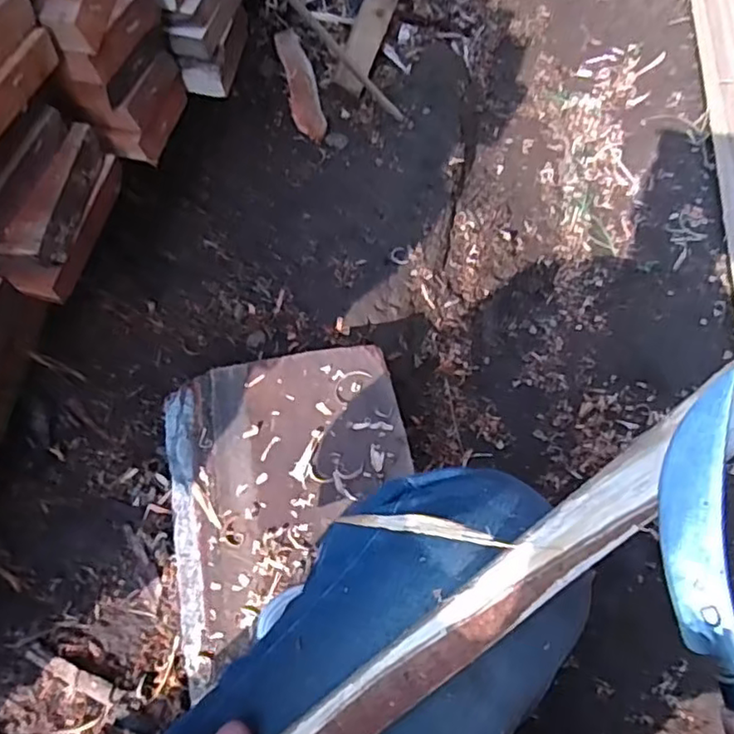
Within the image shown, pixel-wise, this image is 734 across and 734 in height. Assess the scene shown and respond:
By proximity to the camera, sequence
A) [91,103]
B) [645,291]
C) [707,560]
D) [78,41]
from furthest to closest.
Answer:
[645,291] > [91,103] > [78,41] > [707,560]

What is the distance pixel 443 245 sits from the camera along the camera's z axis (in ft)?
3.61

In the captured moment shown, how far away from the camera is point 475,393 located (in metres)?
1.05

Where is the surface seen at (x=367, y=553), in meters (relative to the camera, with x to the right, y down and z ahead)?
(0.000, 0.104, 0.347)

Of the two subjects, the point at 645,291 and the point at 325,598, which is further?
the point at 645,291

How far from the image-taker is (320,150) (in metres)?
1.13

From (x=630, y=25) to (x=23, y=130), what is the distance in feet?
3.88

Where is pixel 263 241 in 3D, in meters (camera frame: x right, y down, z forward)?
(-0.172, -0.209, 1.060)

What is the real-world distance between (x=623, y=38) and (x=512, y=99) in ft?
0.83

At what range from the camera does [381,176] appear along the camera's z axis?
1.11 meters

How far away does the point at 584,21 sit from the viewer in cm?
137.8

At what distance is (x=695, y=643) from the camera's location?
24.4 centimetres

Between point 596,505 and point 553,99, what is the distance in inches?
47.81

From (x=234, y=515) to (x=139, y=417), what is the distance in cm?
23.7

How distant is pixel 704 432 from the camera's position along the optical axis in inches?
9.76

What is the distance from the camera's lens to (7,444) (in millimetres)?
857

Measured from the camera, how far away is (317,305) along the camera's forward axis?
3.320 ft

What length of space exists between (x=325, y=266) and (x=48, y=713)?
28.89 inches

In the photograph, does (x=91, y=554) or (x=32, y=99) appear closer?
(x=32, y=99)

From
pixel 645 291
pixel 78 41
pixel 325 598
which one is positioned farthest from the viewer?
pixel 645 291

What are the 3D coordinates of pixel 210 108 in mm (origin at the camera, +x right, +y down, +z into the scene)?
(-277, -457, 1134)

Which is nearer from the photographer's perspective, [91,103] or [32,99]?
[32,99]

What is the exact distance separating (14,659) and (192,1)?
0.85m
